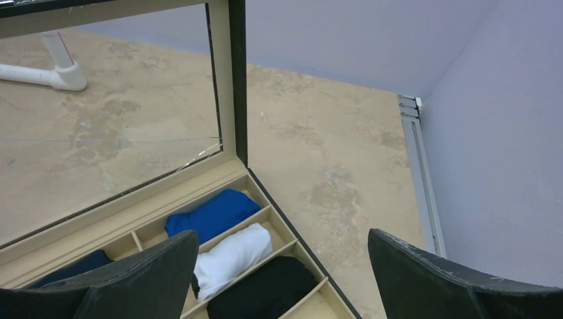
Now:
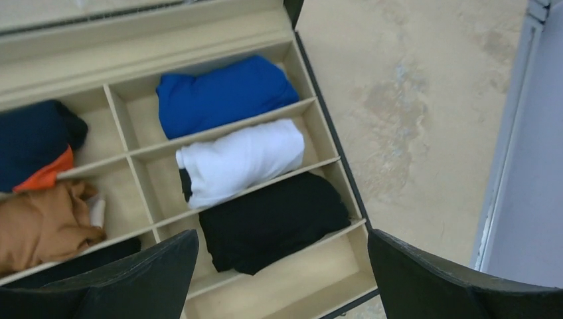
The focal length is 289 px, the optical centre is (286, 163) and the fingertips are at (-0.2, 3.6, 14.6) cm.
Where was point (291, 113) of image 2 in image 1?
[258, 219]
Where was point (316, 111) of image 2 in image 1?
[274, 213]
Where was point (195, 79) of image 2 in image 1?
[189, 214]
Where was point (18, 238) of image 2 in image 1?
out of view
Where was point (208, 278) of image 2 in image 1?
out of view
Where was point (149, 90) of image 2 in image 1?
[160, 229]
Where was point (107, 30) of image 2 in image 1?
[132, 198]
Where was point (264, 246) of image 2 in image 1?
[258, 315]
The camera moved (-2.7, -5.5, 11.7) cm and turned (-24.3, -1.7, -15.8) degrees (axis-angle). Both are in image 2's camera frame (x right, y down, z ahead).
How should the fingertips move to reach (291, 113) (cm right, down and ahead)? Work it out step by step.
Same point in image 1: (258, 219)
Lens distortion: small
With the camera's turn undone = (258, 219) rotated by (24.3, 1.7, 15.8) degrees = (269, 87)
Disparity in y = 87 − 113 = -26 px
Pixels from centre = 87 − 163 = -76 px
Depth = (focal length × move down − pixels from centre × move ahead) ÷ disparity = (289 × (-5.5) − (-76) × 11.7) ÷ (-26) = (-1589.5 − (-889.2)) ÷ (-26) = -700.3 ÷ (-26) = 26.9 cm
Right of the camera = (x − centre x) × depth ÷ focal length = (291 − 286) × 26.9 ÷ 289 = 0.5 cm
Down from the camera = (y − centre y) × depth ÷ focal length = (113 − 163) × 26.9 ÷ 289 = -4.7 cm
From the fingertips = (right, down, depth) − fingertips = (0.5, -4.7, 26.9) − (-0.2, 3.6, 14.6) = (0.7, -8.3, 12.3) cm
Between the fingers? no
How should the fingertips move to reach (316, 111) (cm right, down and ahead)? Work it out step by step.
Same point in image 1: (274, 213)
Lens distortion: small
With the camera's turn undone = (274, 213) rotated by (24.3, 1.7, 15.8) degrees = (286, 86)
Disparity in x = 286 − 316 = -30 px
Pixels from centre = 286 − 286 = 0 px
Depth = (focal length × move right − pixels from centre × move ahead) ÷ disparity = (289 × (-2.7) − 0 × 11.7) ÷ (-30) = (-780.3 − 0) ÷ (-30) = -780.3 ÷ (-30) = 26.0 cm
Right of the camera = (x − centre x) × depth ÷ focal length = (316 − 286) × 26.0 ÷ 289 = 2.7 cm
Down from the camera = (y − centre y) × depth ÷ focal length = (111 − 163) × 26.0 ÷ 289 = -4.7 cm
From the fingertips = (right, down, depth) − fingertips = (2.7, -4.7, 26.0) − (-0.2, 3.6, 14.6) = (2.9, -8.3, 11.4) cm
Between the fingers? no
